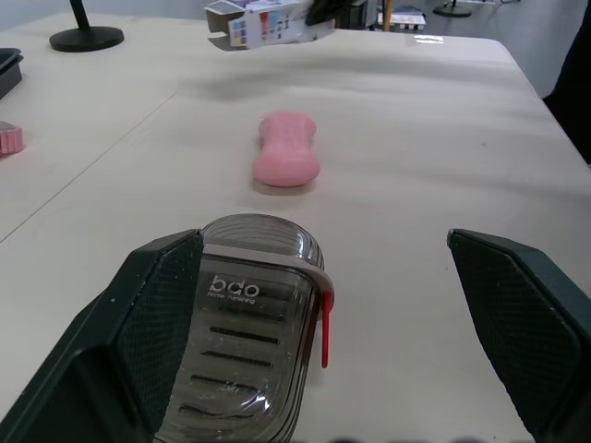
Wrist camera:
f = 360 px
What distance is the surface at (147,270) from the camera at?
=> The camera is 7.0 cm from the surface at (147,270).
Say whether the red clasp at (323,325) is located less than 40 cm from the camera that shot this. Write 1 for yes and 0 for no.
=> 1
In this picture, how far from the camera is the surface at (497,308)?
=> 7.8 cm or so.
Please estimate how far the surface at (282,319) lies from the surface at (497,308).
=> The distance is about 8.2 cm.
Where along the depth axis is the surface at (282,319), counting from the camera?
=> 14.0 cm from the camera.
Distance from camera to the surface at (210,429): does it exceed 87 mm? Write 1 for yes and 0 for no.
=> 1
